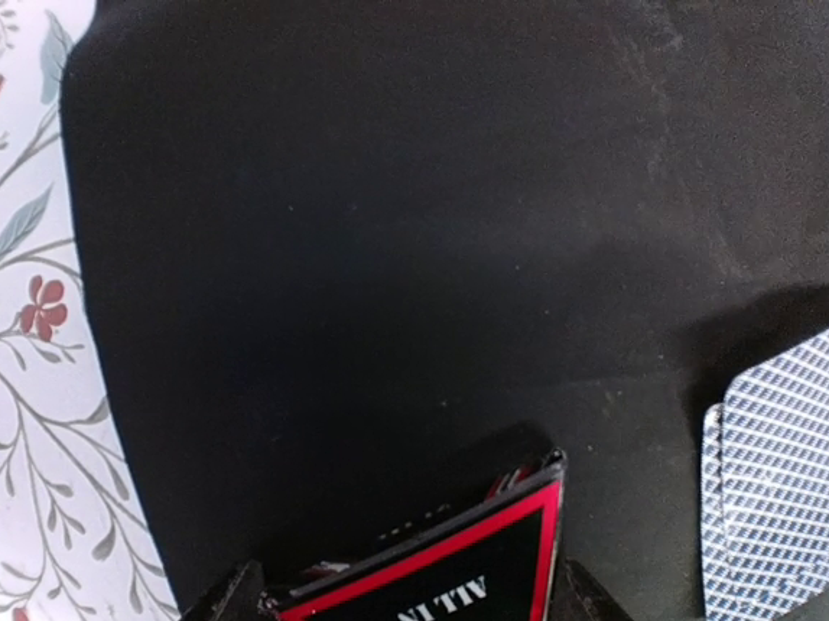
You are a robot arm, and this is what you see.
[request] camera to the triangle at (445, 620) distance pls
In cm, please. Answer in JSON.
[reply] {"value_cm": 8.4}
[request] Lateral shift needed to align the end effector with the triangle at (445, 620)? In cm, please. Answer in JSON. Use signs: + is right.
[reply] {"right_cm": 0.7}
